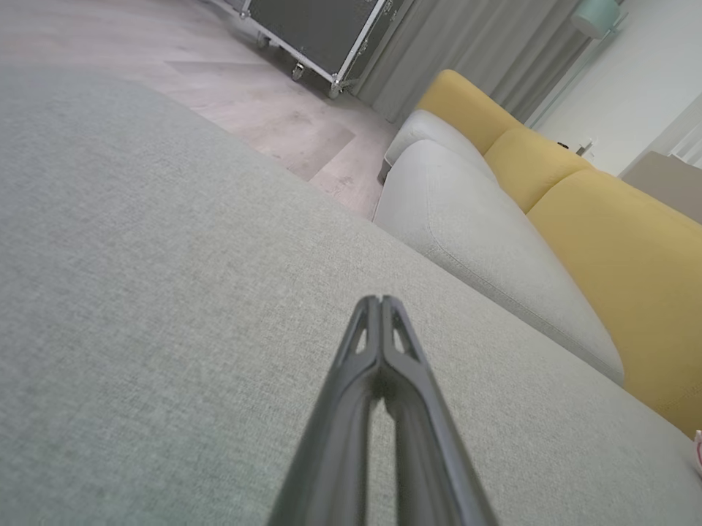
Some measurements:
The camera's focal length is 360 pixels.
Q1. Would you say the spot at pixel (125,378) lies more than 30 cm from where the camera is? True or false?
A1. False.

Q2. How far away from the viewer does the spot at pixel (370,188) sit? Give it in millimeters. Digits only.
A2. 1689

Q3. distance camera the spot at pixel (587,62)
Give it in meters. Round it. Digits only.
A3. 2.78

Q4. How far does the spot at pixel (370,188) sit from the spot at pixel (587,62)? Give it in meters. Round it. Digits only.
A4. 2.49

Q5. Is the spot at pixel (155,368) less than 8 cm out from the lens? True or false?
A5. False.

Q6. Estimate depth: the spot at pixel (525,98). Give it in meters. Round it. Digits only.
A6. 3.19

